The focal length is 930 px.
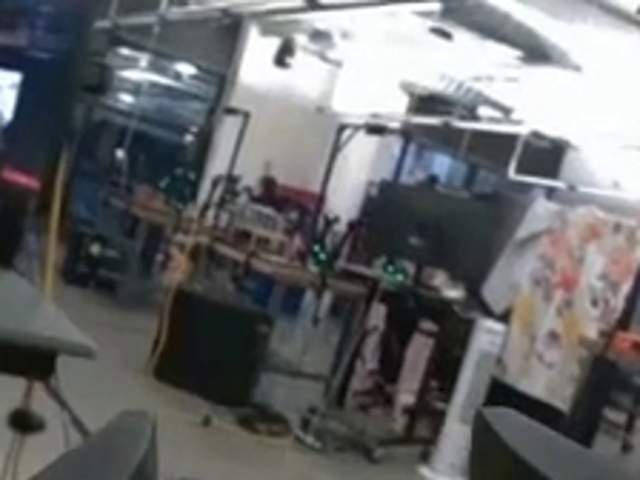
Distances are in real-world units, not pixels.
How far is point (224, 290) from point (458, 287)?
1.263 m

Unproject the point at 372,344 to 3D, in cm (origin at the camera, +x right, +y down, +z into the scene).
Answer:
(26.9, 55.8, 495.1)

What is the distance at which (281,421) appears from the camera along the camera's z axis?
4.665 meters

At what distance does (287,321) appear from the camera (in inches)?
205.14

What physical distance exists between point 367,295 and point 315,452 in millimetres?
860

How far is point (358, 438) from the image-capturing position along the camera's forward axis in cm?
463.8

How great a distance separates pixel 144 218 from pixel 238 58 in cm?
108.2

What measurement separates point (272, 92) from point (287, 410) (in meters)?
1.851

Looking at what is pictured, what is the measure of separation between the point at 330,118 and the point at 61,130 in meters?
4.422

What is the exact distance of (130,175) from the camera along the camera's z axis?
17.707 ft

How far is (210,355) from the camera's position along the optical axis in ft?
15.732

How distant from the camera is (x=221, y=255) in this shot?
5263 millimetres

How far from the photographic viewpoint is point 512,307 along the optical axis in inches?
209.75

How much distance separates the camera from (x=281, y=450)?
14.595ft

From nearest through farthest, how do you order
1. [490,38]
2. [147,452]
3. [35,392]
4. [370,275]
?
[147,452] → [35,392] → [370,275] → [490,38]

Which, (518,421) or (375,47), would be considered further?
(375,47)

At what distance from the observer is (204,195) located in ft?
17.603

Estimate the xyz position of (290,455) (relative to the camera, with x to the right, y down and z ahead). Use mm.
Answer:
(-151, 1033, 4389)

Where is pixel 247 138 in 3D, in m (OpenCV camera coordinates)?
(-0.437, -0.586, 5.409)

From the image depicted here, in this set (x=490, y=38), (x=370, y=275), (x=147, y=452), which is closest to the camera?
(x=147, y=452)

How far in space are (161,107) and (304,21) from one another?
96.7 cm

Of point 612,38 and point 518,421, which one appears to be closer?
point 518,421

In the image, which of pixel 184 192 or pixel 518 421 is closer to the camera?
pixel 518 421
